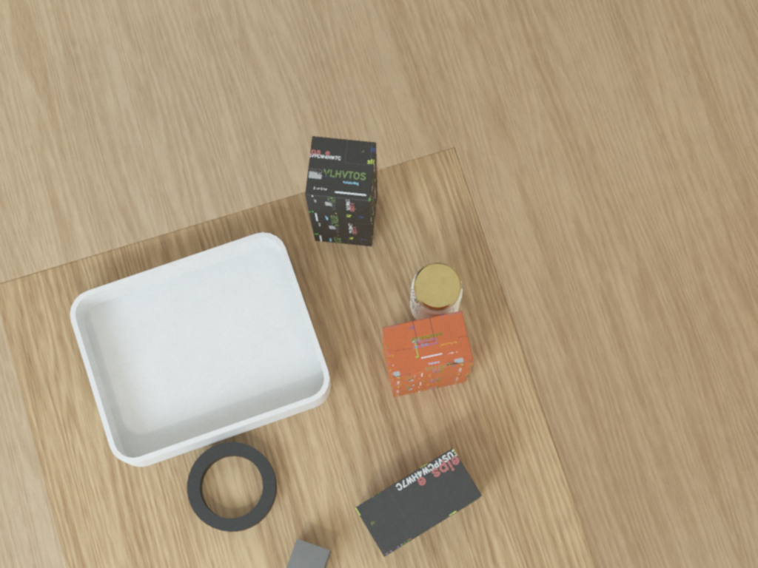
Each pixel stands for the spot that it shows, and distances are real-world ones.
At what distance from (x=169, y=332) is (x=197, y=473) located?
0.601ft

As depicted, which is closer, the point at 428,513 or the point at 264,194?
the point at 428,513

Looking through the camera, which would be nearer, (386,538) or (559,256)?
(386,538)

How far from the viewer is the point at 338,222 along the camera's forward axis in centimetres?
160.9

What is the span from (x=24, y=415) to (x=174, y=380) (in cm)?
86.5

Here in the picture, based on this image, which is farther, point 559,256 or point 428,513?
point 559,256

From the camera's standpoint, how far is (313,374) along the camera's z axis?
5.484 feet

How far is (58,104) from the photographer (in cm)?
256.2

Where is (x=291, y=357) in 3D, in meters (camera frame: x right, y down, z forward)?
(-0.109, 0.092, 1.676)

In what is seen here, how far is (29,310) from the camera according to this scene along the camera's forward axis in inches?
66.70

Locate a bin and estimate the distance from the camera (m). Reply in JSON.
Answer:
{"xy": [200, 350], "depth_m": 1.679}

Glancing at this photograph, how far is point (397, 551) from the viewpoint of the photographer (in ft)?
5.342

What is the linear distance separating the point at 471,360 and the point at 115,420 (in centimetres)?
46.0

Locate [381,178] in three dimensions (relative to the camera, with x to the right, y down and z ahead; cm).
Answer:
(0.3, -13.5, 172.8)

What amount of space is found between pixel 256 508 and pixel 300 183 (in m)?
1.019

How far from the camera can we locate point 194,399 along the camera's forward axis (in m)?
1.666

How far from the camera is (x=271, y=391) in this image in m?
1.667

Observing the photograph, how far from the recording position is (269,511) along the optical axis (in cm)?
163.1
